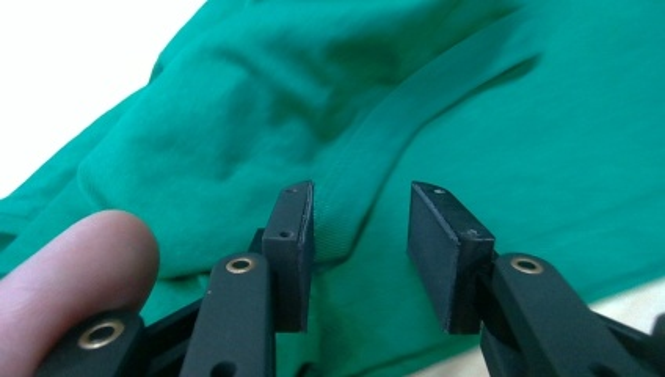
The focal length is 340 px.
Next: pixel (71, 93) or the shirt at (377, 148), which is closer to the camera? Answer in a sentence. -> In this photo, of pixel (71, 93) and the shirt at (377, 148), the one closer to the camera is the shirt at (377, 148).
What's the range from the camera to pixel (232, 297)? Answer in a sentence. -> From where the picture was taken, pixel (232, 297) is about 60 mm away.
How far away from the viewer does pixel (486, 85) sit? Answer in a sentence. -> Relative to the camera, pixel (486, 85) sits at a depth of 122 mm.
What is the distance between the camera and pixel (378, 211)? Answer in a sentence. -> Seen from the camera, pixel (378, 211) lies at a depth of 102 mm.
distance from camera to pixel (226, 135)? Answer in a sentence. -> The range from the camera to pixel (226, 135) is 111 mm.
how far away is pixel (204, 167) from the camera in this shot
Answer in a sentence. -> The distance between the lens and pixel (204, 167) is 107 mm.
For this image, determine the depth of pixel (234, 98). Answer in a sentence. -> The camera sees pixel (234, 98) at a depth of 113 mm.
